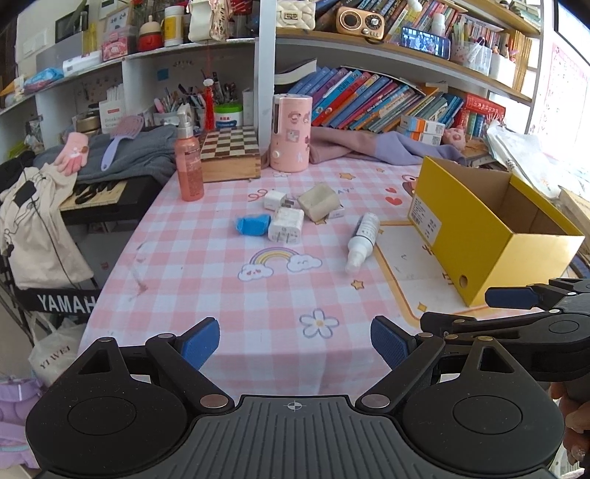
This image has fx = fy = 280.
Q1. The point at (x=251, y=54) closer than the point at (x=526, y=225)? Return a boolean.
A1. false

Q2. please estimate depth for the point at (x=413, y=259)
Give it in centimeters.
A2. 36.7 centimeters

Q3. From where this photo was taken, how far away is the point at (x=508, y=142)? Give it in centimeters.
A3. 61.4 centimeters

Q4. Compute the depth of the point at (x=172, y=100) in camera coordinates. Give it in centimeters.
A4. 72.5 centimeters

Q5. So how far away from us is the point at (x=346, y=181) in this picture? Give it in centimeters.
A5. 55.2 centimeters

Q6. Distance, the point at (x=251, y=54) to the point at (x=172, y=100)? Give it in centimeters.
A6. 30.2 centimeters

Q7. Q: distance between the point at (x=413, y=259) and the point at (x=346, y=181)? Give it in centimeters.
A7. 25.1 centimeters

